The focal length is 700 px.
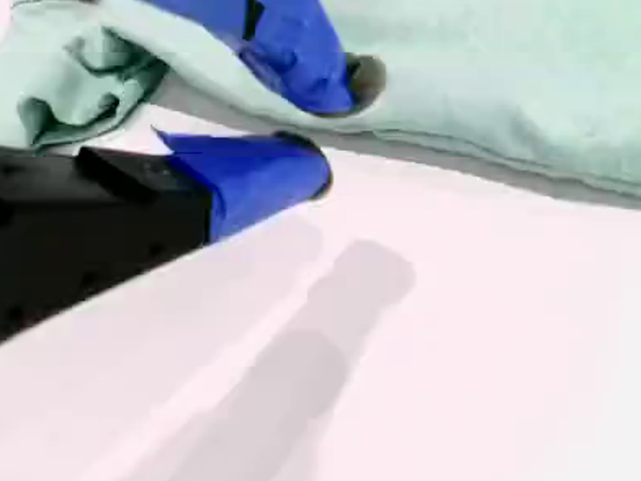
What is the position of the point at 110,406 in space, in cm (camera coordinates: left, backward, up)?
(4.4, -16.0, -3.8)

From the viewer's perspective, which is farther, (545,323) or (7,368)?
(7,368)

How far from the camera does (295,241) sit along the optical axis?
0.17 metres

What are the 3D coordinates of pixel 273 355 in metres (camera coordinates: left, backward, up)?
(0.009, -0.146, -0.025)

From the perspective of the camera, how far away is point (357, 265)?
0.15 m

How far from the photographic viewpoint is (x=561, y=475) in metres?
0.10

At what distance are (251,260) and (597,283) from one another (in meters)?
0.08

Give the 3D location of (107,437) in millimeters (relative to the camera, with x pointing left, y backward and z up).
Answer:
(42, -154, -44)

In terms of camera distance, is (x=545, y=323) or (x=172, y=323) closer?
(x=545, y=323)

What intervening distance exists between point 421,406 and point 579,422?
0.03 m

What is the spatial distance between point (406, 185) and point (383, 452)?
0.07m

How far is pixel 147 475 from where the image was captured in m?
0.14

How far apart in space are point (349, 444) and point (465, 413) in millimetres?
21

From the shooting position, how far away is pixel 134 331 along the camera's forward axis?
0.17 m

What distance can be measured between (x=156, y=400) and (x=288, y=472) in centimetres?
4.1

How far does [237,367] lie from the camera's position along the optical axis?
149 millimetres

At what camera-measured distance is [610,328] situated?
112mm

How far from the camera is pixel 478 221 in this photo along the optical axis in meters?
0.14

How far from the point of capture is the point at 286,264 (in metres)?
0.16

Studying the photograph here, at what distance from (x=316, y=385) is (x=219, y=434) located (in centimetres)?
2.1
